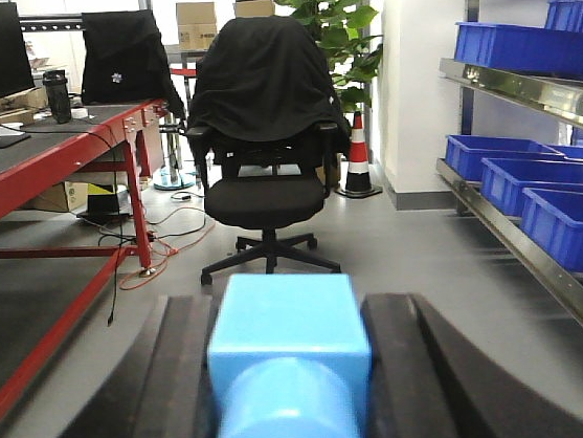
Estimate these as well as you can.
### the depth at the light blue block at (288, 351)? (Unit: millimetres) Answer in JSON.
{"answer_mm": 86}

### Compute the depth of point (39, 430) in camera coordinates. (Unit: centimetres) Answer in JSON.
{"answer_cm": 152}

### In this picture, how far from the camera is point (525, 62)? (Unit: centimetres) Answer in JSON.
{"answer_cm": 203}

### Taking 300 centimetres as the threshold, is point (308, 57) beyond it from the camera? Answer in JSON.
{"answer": false}

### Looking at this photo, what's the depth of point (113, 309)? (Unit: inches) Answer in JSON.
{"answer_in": 82}

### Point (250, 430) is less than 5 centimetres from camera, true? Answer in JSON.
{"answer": false}

